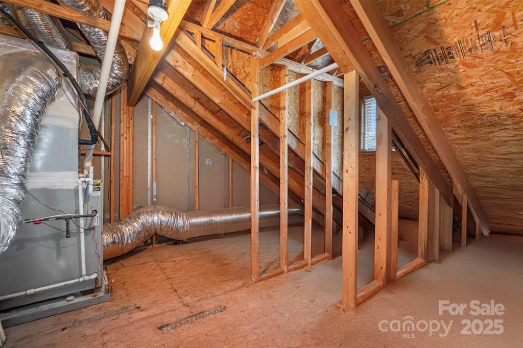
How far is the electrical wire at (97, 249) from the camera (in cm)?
189.3
